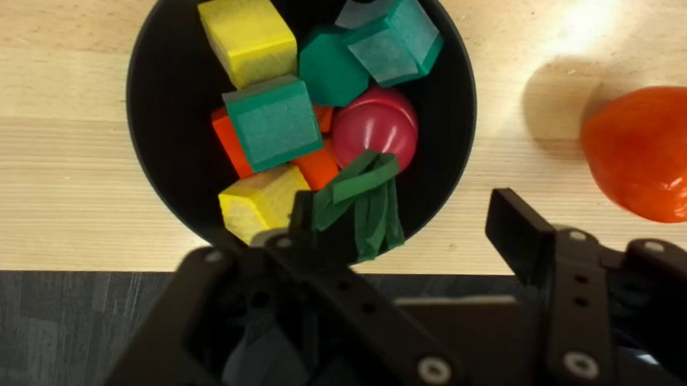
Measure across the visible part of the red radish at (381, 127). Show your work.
Real size ≈ 4.9 cm
Edges: (331, 125), (418, 130)
Size in the image = sqrt((418 - 331)^2 + (130 - 125)^2) = 87 px
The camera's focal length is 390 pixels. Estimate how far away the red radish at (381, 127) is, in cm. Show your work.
Depth = focal length * real size / size in the image = 390 * 4.9 / 87 = 22.0 cm
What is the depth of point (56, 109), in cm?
25.3
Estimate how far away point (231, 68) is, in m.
0.197
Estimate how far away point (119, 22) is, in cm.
23.0
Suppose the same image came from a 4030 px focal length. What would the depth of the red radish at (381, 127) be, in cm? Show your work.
Depth = focal length * real size / size in the image = 4030 * 4.9 / 87 = 227.0 cm
